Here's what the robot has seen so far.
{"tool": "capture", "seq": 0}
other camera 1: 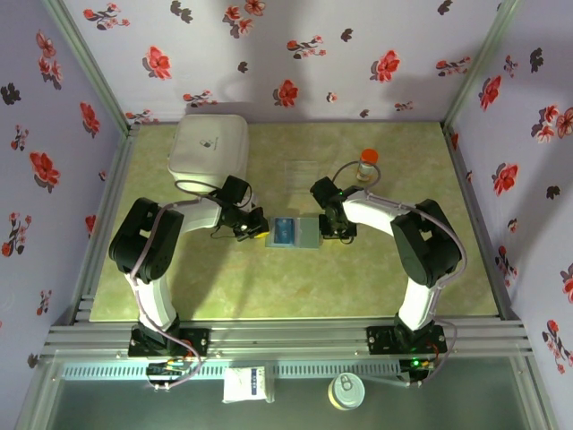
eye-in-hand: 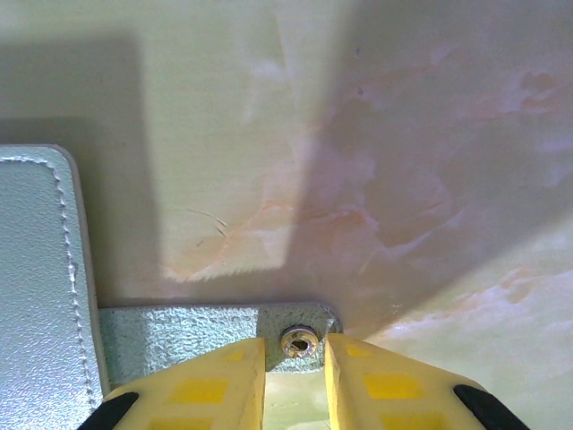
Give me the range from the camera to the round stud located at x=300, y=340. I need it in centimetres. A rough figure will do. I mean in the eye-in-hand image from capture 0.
9 centimetres.
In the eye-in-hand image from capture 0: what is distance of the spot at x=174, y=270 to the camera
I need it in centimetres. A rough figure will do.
9 centimetres.
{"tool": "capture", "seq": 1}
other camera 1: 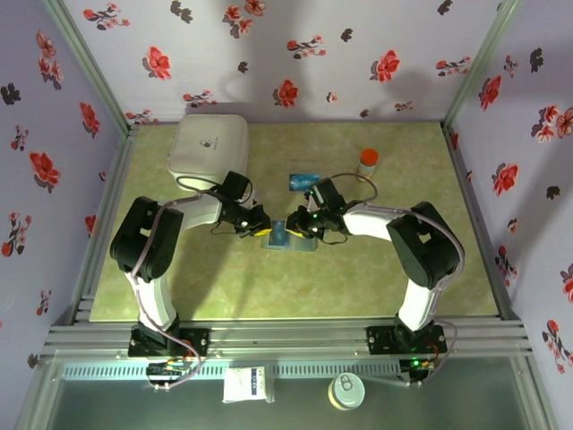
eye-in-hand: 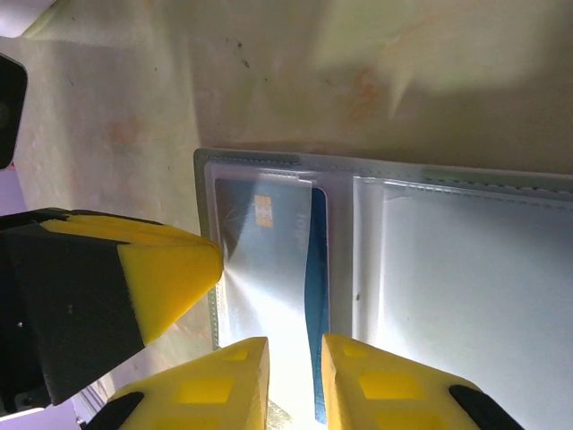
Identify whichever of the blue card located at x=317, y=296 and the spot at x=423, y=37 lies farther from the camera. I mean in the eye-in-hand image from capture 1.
The blue card located at x=317, y=296.
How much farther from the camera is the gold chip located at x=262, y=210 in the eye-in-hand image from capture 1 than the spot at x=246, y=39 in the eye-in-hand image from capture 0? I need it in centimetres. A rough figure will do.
5 centimetres.
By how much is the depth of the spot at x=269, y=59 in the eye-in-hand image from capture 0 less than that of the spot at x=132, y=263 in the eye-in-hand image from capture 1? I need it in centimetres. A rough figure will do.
4 centimetres.
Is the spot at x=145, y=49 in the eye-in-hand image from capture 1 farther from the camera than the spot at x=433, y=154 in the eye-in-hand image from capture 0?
Yes.
